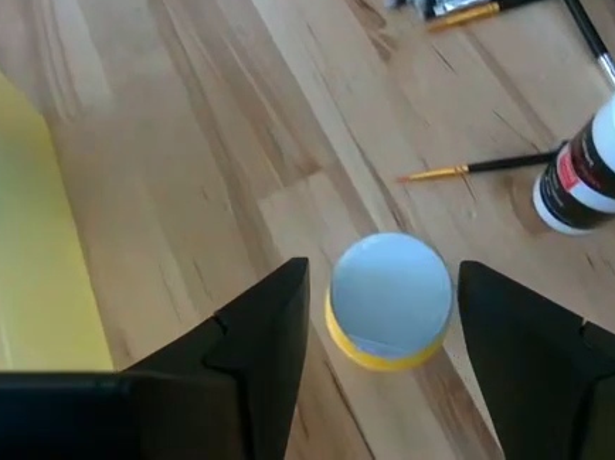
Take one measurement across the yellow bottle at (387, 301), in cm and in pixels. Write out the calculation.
True size ≈ 2.6 cm
Edge pixels: (331, 285), (449, 319)
Apparent size = √((449 - 331)² + (319 - 285)²) = 123 px
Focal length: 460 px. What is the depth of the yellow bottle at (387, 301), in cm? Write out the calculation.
Depth = focal length × true size / apparent size = 460 × 2.6 / 123 = 9.7 cm
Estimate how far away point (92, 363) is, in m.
0.179
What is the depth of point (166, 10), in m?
0.253
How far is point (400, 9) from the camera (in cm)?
24.4
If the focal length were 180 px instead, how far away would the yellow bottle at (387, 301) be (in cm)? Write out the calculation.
Depth = focal length × true size / apparent size = 180 × 2.6 / 123 = 3.8 cm
